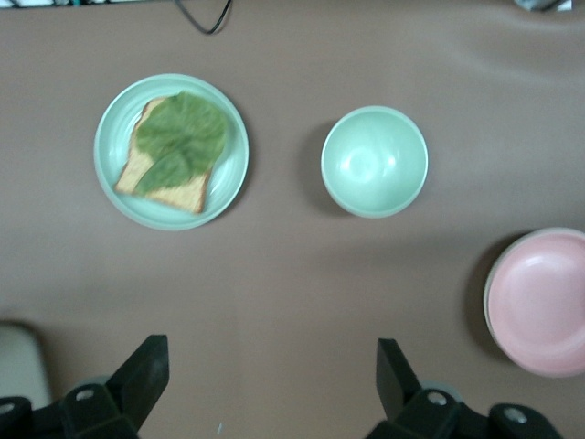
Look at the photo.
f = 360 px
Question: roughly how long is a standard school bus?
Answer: around 11 to 12 metres

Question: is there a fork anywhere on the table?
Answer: no, there's no fork in view.

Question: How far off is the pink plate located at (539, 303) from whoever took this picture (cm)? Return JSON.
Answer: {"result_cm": 49.5}

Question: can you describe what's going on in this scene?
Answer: a plain brownish-grey surface is seen from above, with a mint green plate holding a slice of bread topped with something green and leafy. there's an empty mint green bowl beside it and a pink dish at the right edge. two black gripper fingers poke in from the bottom.

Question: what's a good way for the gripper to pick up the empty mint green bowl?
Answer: pinch it gently by the rim

